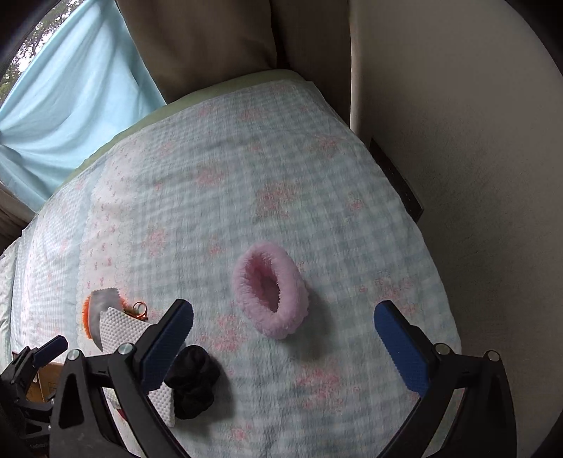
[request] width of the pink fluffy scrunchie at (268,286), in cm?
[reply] Around 5.3 centimeters
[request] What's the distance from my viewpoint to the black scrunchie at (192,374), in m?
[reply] Around 0.153 meters
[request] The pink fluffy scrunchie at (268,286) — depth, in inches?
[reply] Around 6.8 inches
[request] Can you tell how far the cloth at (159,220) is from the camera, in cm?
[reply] Around 27.6 centimeters
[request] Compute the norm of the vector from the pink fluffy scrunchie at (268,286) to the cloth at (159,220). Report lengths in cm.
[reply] Around 20.7 centimeters
